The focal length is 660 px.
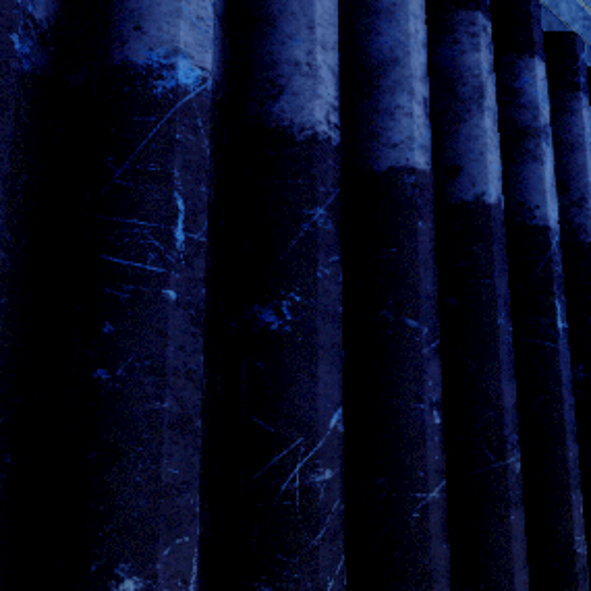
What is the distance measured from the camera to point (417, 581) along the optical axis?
82.6 inches

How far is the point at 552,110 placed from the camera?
3530mm

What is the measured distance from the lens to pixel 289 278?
195 centimetres

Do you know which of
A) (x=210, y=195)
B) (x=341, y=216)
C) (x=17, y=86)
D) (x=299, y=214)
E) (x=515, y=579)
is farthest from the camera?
(x=515, y=579)

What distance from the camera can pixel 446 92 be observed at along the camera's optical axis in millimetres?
2812

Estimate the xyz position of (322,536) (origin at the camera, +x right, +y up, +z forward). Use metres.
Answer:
(0.07, -0.65, 1.81)

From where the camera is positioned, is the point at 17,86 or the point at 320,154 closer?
the point at 17,86

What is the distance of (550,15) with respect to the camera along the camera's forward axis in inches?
206

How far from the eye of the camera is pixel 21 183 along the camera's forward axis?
1.44 metres

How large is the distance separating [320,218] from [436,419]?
0.80 metres

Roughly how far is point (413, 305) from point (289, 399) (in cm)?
64

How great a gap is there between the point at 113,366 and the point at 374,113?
1.40m

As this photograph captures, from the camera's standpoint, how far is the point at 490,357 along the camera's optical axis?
258 centimetres

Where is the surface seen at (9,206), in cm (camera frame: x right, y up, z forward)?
(-59, 19, 138)

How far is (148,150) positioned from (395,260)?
993mm

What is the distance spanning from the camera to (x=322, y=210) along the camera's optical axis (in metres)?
2.01

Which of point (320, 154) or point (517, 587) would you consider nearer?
point (320, 154)

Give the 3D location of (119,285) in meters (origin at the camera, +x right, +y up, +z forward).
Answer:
(-0.42, 0.03, 1.60)

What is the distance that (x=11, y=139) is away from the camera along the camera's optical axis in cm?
139

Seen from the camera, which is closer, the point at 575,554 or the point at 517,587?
the point at 517,587

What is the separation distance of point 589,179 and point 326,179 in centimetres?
204

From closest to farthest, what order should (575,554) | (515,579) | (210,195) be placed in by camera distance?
(210,195) < (515,579) < (575,554)

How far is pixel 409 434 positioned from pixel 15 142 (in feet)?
4.82
